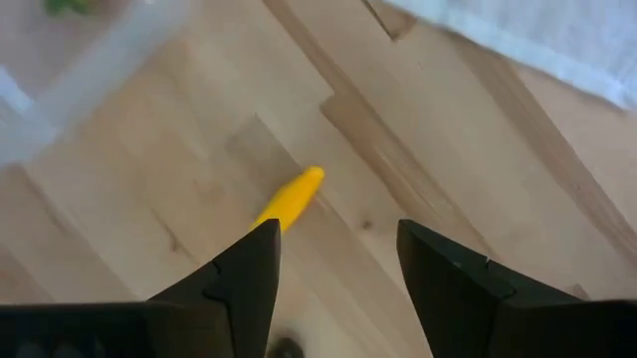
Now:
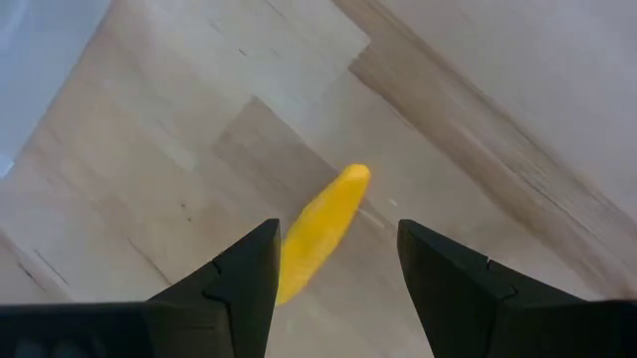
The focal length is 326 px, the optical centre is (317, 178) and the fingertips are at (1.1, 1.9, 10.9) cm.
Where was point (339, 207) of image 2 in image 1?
[302, 192]
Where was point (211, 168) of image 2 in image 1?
[220, 159]
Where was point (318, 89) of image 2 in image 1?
[297, 116]
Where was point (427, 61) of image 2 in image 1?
[365, 109]
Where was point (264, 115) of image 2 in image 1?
[260, 128]
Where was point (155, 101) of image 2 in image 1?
[186, 109]
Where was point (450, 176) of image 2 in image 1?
[370, 179]
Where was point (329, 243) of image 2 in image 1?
[292, 215]
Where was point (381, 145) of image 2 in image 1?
[332, 156]
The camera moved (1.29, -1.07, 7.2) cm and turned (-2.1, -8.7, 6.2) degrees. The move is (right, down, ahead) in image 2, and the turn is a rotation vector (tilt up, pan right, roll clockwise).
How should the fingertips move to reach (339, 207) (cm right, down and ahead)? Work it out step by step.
In image 1: (302, 192)
Lens distortion: small
Corrected for the turn = (302, 192) rotated by (2.1, 8.7, -6.2) degrees = (353, 179)
Shift in y = 179 - 207 = -28 px
Pixels from centre = 179 - 178 = 1 px
Depth = (focal length × move down - pixels from centre × move ahead) / shift = (326 × (-1.07) - 1 × 7.2) / (-28) = (-348.82 - 7.2) / (-28) = -356.02 / (-28) = 12.7 cm
Right of the camera = (x - centre x) × depth / focal length = (339 - 317) × 12.7 / 326 = 0.9 cm
Down from the camera = (y - centre y) × depth / focal length = (207 - 178) × 12.7 / 326 = 1.1 cm
Offset = (right, down, depth) - fingertips = (0.9, 1.1, 12.7) - (1.1, 1.9, 10.9) = (-0.2, -0.8, 1.8) cm
Would closing now pinch that exact spot? no
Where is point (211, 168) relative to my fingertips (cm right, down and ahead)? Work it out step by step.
In image 1: (220, 159)
Lens distortion: small
Corrected for the turn = (220, 159) rotated by (2.1, 8.7, -6.2) degrees = (270, 155)
Shift in x = 270 - 211 = 59 px
Pixels from centre = 270 - 317 = -47 px
Depth = (focal length × move right - pixels from centre × move ahead) / shift = (326 × 1.29 - (-47) × 7.2) / 59 = (420.54 - (-338.4)) / 59 = 758.94 / 59 = 12.9 cm
Right of the camera = (x - centre x) × depth / focal length = (211 - 317) × 12.9 / 326 = -4.2 cm
Down from the camera = (y - centre y) × depth / focal length = (168 - 178) × 12.9 / 326 = -0.4 cm
Offset = (right, down, depth) - fingertips = (-4.2, -0.4, 12.9) - (1.1, 1.9, 10.9) = (-5.3, -2.3, 2.0) cm
Would closing now pinch that exact spot? no
